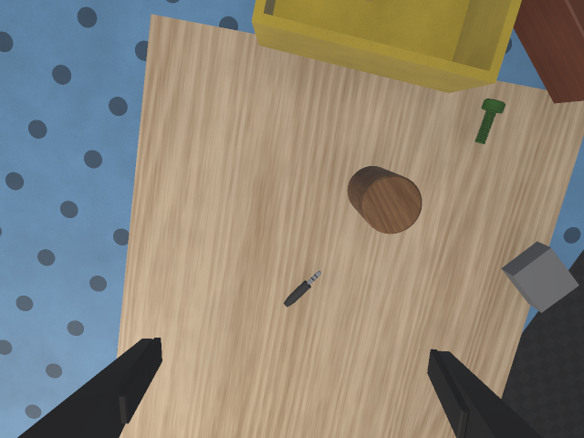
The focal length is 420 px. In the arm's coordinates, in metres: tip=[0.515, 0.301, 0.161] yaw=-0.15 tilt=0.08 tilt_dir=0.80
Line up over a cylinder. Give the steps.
Cylinder: at (385, 199)
Going straight down, the gripper lands at: (288, 232)
Gap right in the image ≈ 0.058 m
Gap up in the image ≈ 0.039 m
Image right, in the arm's axes = (cos(yaw), sin(yaw)) = (cos(-0.15), sin(-0.15)) = (0.989, -0.149)
Image up, in the arm's axes = (-sin(yaw), cos(yaw)) = (0.149, 0.989)
Move = gap right × image right + gap up × image up = 0.058 × (0.989, -0.149) + 0.039 × (0.149, 0.989) = (0.063, 0.030) m
Goal = tip + move = (0.515, 0.301) + (0.063, 0.030) = (0.578, 0.331) m
Length of the move = √(0.063² + 0.030²) = 0.070 m
Lined up already (within 0.02 m)? 0.070 ≥ 0.02, so no
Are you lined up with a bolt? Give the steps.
Bolt: at (488, 118)
Going straight down, the gripper lands at: (288, 232)
Gap right in the image ≈ 0.143 m
Gap up in the image ≈ 0.092 m
Image right, in the arm's axes = (cos(yaw), sin(yaw)) = (cos(-0.15), sin(-0.15)) = (0.989, -0.149)
Image up, in the arm's axes = (-sin(yaw), cos(yaw)) = (0.149, 0.989)
Move = gap right × image right + gap up × image up = 0.143 × (0.989, -0.149) + 0.092 × (0.149, 0.989) = (0.155, 0.070) m
Goal = tip + move = (0.515, 0.301) + (0.155, 0.070) = (0.670, 0.371) m
Length of the move = √(0.155² + 0.070²) = 0.170 m
Lined up (within 0.02 m)? 0.170 ≥ 0.02, so no
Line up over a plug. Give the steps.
Plug: at (300, 290)
Going straight down, the gripper lands at: (288, 232)
Gap right in the image ≈ 0.011 m
Gap up in the image ≈ -0.046 m
Image right, in the arm's axes = (cos(yaw), sin(yaw)) = (cos(-0.15), sin(-0.15)) = (0.989, -0.149)
Image up, in the arm's axes = (-sin(yaw), cos(yaw)) = (0.149, 0.989)
Move = gap right × image right + gap up × image up = 0.011 × (0.989, -0.149) + (-0.046) × (0.149, 0.989) = (0.004, -0.047) m
Goal = tip + move = (0.515, 0.301) + (0.004, -0.047) = (0.519, 0.254) m
Length of the move = √(0.004² + (-0.047)²) = 0.047 m
Lined up already (within 0.02 m)? 0.047 ≥ 0.02, so no
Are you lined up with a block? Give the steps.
Block: at (540, 276)
Going straight down, the gripper lands at: (288, 232)
Gap right in the image ≈ 0.195 m
Gap up in the image ≈ -0.025 m
Image right, in the arm's axes = (cos(yaw), sin(yaw)) = (cos(-0.15), sin(-0.15)) = (0.989, -0.149)
Image up, in the arm's axes = (-sin(yaw), cos(yaw)) = (0.149, 0.989)
Move = gap right × image right + gap up × image up = 0.195 × (0.989, -0.149) + (-0.025) × (0.149, 0.989) = (0.189, -0.054) m
Goal = tip + move = (0.515, 0.301) + (0.189, -0.054) = (0.704, 0.247) m
Length of the move = √(0.189² + (-0.054)²) = 0.197 m
Lined up (within 0.02 m)? 0.197 ≥ 0.02, so no
